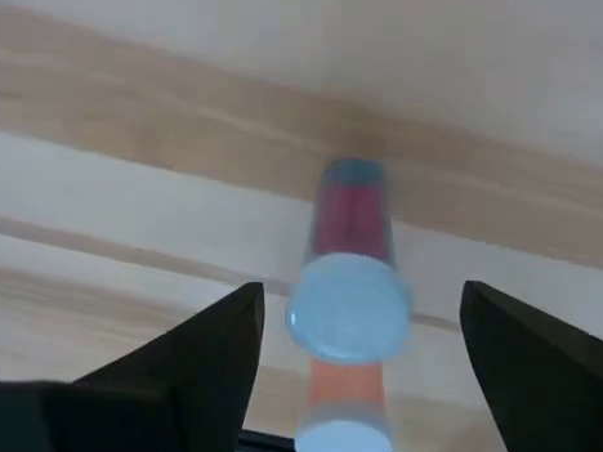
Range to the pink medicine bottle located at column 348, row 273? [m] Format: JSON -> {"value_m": 0.085}
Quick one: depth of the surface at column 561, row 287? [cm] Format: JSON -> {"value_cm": 15.1}
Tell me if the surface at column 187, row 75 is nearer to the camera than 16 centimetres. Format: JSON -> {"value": true}
